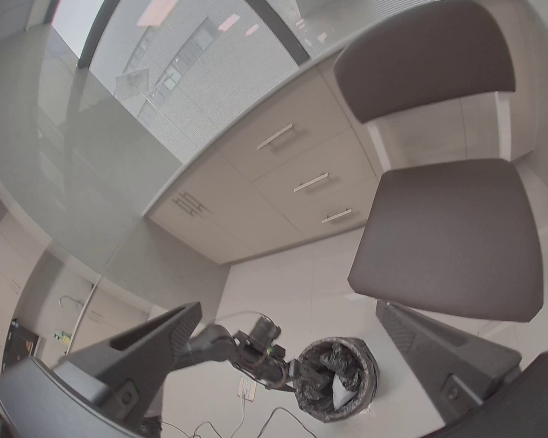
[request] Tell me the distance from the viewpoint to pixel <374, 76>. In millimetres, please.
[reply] 301 mm
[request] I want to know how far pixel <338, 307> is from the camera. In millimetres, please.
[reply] 767 mm
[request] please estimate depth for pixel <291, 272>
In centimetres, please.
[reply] 107.2 cm
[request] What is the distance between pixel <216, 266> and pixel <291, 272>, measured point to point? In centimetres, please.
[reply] 64.6 cm
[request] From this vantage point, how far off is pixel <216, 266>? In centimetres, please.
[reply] 140.5 cm
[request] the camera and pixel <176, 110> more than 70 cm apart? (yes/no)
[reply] yes
